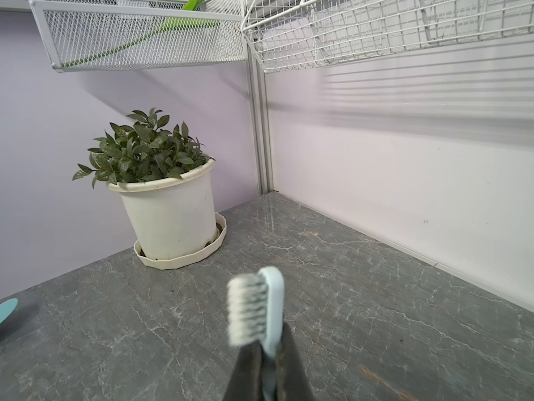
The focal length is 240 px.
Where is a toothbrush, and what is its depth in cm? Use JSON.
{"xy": [256, 291], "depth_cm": 7.5}
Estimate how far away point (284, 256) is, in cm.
39.9
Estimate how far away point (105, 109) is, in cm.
43.5
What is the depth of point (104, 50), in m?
0.30
